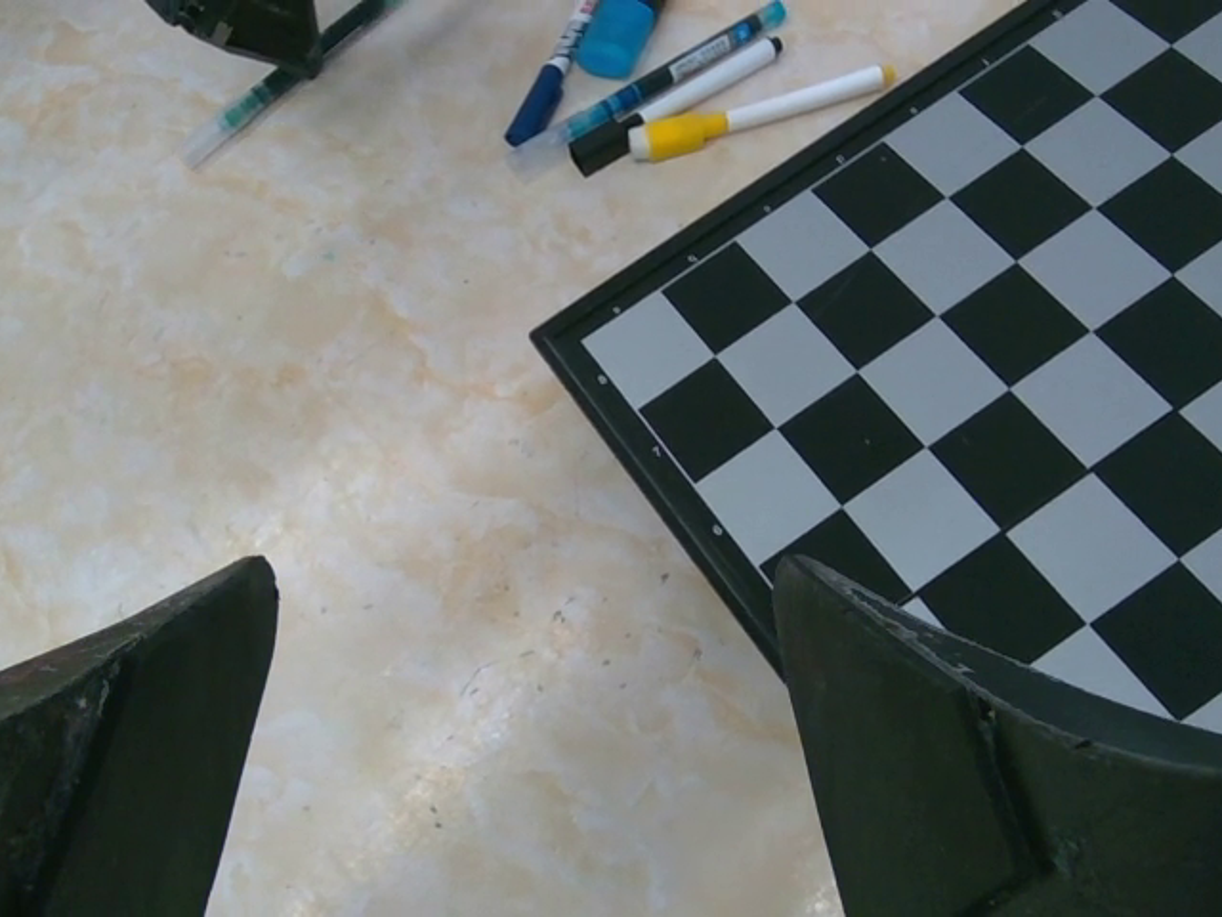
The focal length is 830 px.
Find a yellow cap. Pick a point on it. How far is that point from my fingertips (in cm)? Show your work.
Where the fingertips would meet: at (524, 578), depth ≈ 14.9 cm
Yellow cap: at (678, 134), depth ≈ 35.1 cm
Ahead = object depth - fingertip depth = 35.1 - 14.9 = 20.2 cm
Right of the fingertips ≈ 6.0 cm
Down from the fingertips ≈ -16.1 cm
Straight-line distance = √(ahead² + right² + down²) = √(20.2² + 6.0² + (-16.1)²) = 26.5 cm
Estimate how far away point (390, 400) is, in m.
0.35
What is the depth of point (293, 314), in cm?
36.9
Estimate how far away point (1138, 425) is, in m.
0.27
